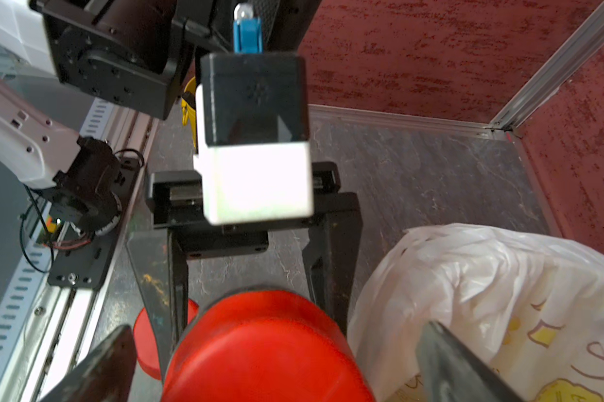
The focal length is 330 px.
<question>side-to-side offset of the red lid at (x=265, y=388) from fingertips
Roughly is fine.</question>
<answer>left 3 millimeters</answer>
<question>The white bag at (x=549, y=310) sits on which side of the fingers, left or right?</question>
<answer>right</answer>
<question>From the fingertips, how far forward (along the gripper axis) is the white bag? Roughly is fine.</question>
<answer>92 millimeters</answer>
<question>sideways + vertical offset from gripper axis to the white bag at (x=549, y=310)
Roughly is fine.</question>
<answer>right 183 millimeters / down 93 millimeters</answer>
